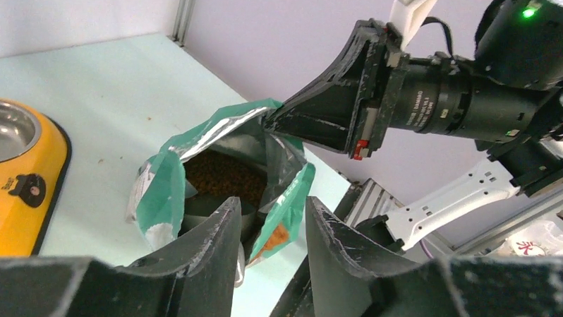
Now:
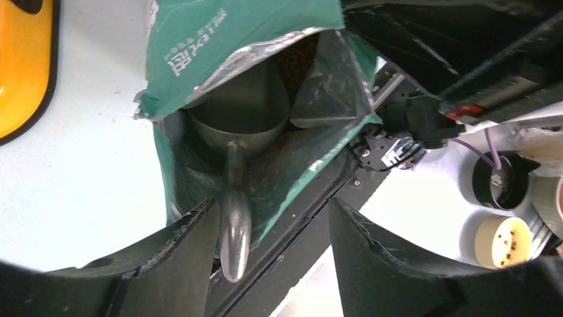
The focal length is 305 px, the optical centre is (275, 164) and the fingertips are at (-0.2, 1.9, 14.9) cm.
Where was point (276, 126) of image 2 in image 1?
[250, 213]
